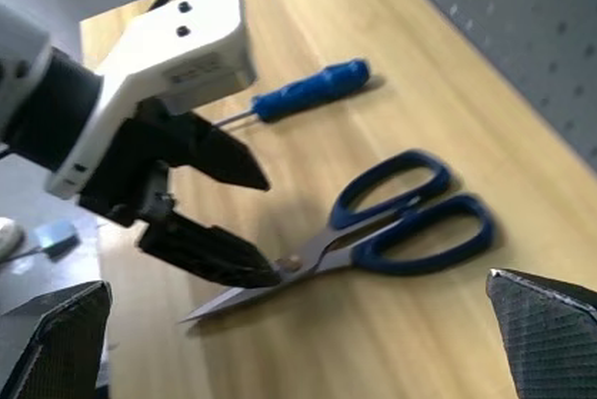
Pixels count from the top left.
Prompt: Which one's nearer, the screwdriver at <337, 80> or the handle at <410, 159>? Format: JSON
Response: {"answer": "handle"}

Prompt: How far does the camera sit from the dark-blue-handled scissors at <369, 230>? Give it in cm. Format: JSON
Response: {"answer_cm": 32.9}

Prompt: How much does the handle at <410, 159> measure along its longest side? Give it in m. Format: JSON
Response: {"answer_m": 0.071}

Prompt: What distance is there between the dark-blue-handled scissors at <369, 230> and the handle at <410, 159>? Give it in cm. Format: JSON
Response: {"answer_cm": 5.9}

